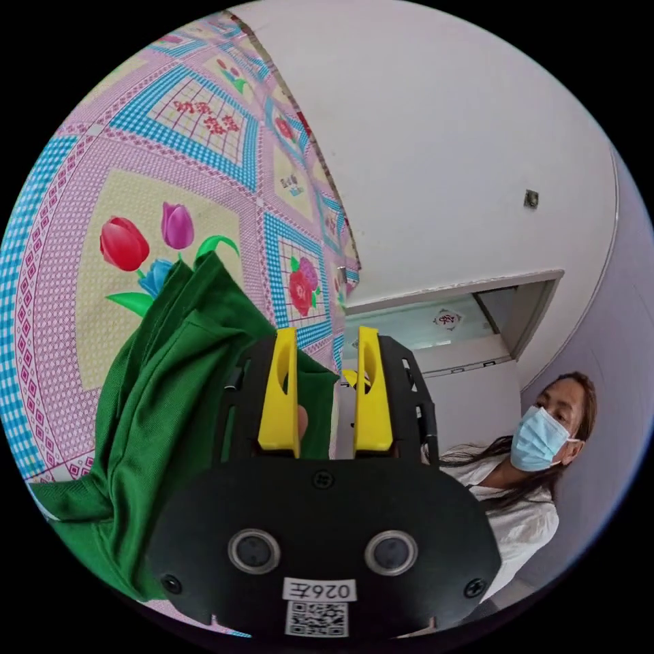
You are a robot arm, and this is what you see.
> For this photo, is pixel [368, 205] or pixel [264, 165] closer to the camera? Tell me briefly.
Going with pixel [264, 165].
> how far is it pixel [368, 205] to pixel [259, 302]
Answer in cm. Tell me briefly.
~69.0 centimetres
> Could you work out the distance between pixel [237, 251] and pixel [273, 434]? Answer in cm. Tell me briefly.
Straight line: 20.7 centimetres.
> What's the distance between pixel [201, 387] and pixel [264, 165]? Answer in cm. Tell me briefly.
approx 36.9 centimetres
